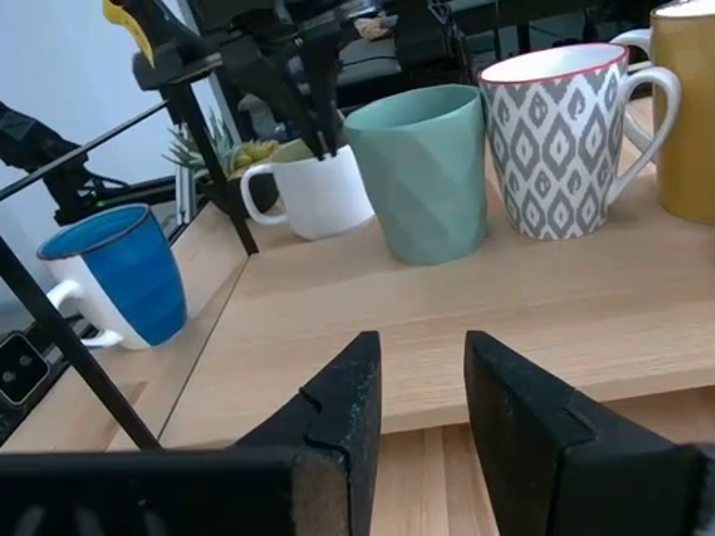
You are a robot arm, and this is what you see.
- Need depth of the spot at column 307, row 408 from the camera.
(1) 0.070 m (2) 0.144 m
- 1
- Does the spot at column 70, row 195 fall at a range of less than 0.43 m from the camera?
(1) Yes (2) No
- 2
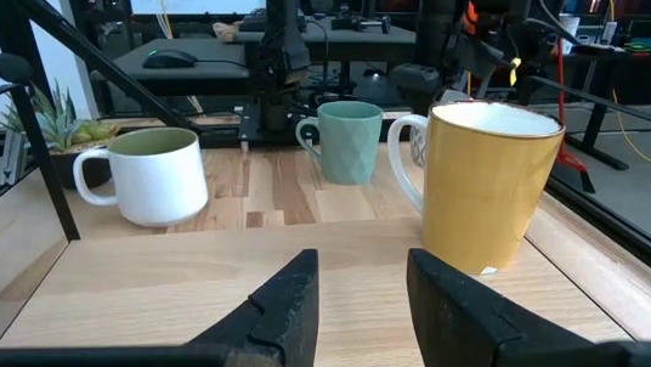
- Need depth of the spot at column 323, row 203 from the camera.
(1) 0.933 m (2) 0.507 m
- 2
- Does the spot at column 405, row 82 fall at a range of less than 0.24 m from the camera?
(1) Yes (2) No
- 2
